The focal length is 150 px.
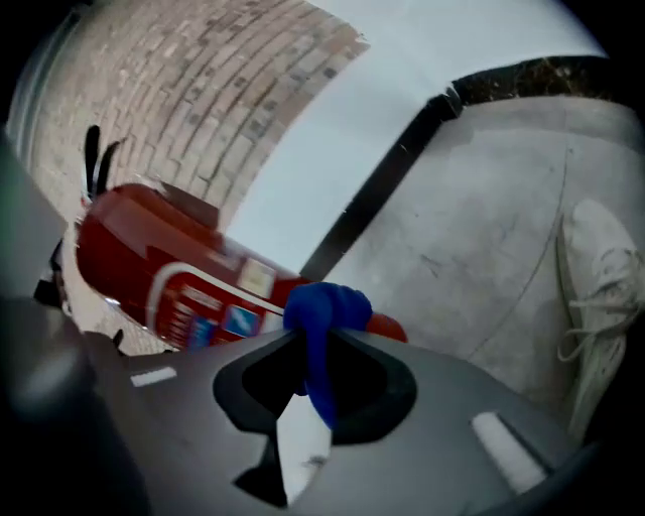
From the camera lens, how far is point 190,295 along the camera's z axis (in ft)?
0.269

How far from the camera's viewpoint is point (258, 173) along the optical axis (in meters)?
0.377

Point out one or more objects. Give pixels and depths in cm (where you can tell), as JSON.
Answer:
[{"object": "fire extinguisher", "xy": [151, 252]}, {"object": "limp cloth", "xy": [326, 308], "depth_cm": 10.3}]

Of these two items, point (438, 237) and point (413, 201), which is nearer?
point (438, 237)

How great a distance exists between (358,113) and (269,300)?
48.8 cm

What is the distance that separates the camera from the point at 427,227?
27.5 centimetres

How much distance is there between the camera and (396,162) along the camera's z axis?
0.373m

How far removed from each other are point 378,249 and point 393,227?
0.068 meters

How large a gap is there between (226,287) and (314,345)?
7.5cm

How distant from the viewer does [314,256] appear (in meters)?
0.468

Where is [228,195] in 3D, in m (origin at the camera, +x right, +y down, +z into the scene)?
(-0.271, -0.169, 0.386)

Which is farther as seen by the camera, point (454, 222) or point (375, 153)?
point (375, 153)

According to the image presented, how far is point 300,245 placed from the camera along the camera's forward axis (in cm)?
45.2

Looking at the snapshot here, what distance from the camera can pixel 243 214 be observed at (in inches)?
16.30

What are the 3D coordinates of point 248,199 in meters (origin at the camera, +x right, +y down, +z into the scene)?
(-0.210, -0.156, 0.400)

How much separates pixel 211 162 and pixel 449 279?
61.2cm

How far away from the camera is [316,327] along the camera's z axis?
10.0cm

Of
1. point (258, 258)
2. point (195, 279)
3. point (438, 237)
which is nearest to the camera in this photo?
point (195, 279)
